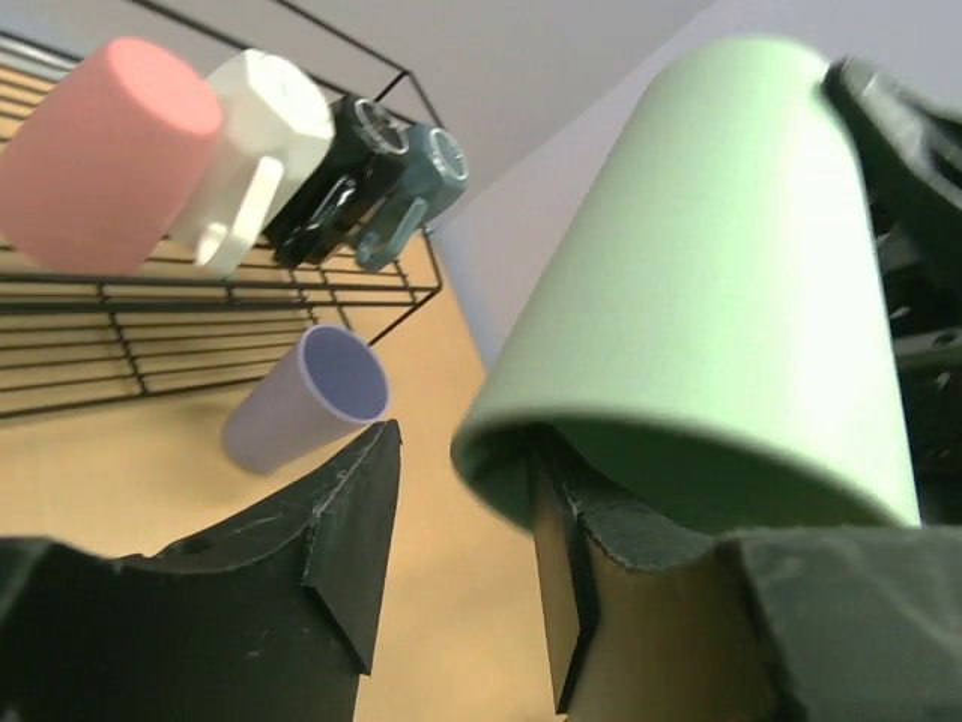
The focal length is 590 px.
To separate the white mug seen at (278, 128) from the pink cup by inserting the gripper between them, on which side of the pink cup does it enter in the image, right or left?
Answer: right
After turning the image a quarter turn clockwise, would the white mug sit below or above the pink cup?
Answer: below
